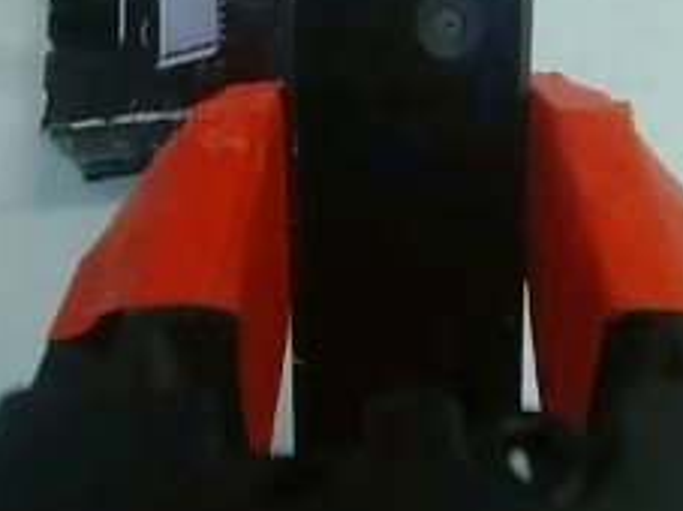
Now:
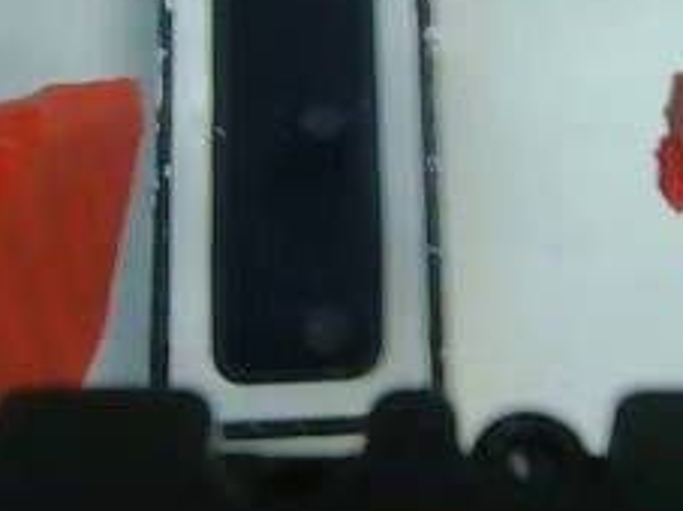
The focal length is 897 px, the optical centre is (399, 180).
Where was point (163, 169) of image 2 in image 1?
out of view
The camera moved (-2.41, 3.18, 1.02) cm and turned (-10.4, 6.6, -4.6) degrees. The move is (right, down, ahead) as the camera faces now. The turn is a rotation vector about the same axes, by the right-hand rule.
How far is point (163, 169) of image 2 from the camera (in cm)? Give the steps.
In image 1: out of view, so can't triangulate
Depth ≈ 15.5 cm
